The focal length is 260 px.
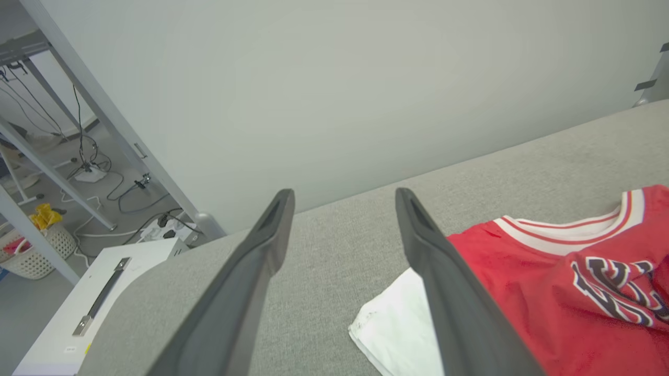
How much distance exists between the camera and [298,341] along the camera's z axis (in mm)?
238

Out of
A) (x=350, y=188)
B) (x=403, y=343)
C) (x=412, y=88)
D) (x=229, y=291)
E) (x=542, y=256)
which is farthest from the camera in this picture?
(x=350, y=188)

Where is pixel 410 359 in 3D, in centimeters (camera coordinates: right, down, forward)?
(6.3, 14.8, 20.5)

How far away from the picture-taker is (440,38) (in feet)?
1.477

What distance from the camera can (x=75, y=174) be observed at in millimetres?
1538

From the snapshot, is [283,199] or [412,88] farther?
[412,88]

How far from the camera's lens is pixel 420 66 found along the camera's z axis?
477mm

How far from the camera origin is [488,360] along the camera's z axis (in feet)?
0.159

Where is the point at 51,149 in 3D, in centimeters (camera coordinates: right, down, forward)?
(-211.4, -23.0, 179.5)

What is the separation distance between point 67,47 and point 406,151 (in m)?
0.642

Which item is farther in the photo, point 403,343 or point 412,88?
point 412,88

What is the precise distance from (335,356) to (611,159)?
441mm

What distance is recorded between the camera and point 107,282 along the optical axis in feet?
1.999

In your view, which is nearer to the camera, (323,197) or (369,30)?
(369,30)

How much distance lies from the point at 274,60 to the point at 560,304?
47.4cm

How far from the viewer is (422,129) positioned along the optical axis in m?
0.564

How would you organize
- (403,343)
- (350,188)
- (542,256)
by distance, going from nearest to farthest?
(403,343) < (542,256) < (350,188)

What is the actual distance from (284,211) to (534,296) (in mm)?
213

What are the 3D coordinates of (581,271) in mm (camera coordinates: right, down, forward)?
(185, 69, 181)

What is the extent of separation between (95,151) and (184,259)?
78.03 inches

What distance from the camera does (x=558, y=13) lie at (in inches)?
17.69

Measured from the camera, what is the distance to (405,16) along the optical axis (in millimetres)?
420

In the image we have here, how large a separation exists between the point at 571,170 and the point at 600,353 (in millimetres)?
254
